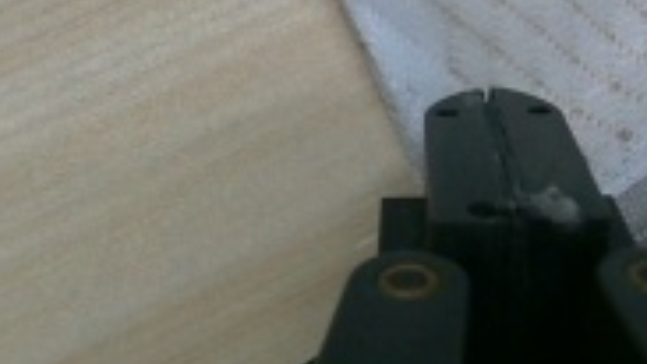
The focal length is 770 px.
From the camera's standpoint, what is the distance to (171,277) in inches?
4.45

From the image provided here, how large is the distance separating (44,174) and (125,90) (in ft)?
0.053

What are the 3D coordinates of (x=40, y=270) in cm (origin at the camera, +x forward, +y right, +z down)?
(11.3, -3.8, 1.2)

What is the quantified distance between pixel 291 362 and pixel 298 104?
0.037m

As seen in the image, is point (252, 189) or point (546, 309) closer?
point (546, 309)

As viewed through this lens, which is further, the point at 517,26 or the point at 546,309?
the point at 517,26

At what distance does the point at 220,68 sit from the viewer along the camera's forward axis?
0.374 feet

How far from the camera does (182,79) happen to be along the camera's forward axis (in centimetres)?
11.4

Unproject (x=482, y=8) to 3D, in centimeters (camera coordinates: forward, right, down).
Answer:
(11.1, 2.4, -2.6)

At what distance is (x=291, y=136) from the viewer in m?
0.113

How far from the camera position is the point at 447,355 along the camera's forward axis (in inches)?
2.42

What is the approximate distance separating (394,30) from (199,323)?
0.166 feet

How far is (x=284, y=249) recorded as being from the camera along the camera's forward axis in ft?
0.371

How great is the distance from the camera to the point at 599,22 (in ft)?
0.364

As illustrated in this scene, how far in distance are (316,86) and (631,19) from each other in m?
0.049

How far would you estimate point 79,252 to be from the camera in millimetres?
113

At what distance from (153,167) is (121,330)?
0.074 ft

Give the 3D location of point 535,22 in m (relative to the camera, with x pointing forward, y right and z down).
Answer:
(0.112, 0.032, -0.024)

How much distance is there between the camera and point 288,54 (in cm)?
11.4
